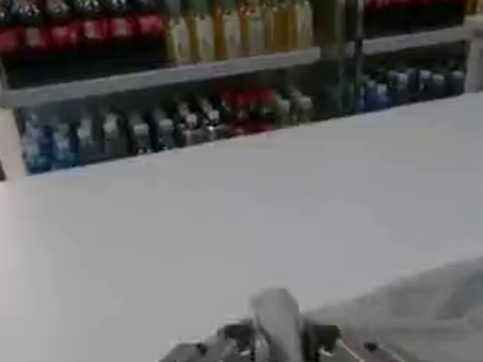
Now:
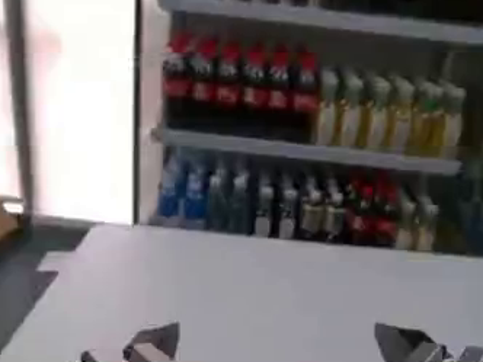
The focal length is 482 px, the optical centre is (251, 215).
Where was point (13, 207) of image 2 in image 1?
out of view
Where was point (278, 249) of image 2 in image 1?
[175, 161]
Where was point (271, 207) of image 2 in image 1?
[149, 143]
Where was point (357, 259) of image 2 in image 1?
[256, 148]
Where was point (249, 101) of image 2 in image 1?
[92, 36]
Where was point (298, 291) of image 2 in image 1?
[210, 191]
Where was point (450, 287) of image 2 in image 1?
[350, 146]
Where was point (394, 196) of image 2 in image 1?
[268, 98]
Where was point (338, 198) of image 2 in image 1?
[214, 115]
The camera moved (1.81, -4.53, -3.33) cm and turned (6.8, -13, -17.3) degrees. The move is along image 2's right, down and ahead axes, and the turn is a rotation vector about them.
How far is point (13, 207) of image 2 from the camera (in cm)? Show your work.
In image 1: out of view, so can't triangulate
Depth: about 214.0 cm
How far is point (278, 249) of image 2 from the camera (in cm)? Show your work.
In image 1: (175, 161)
Lens distortion: small
Without the rotation = (175, 161) rotated by (-6.8, 13, 17.3) degrees = (294, 214)
Parallax in y = 214 - 249 = -35 px
Pixels from centre = 214 - 215 = -1 px
Depth = (focal length * move down - pixels from centre * move ahead) / parallax = (482 * (-4.53) - (-1) * (-3.33)) / (-35) = (-2183.46 - 3.33) / (-35) = -2186.79 / (-35) = 62.5 cm
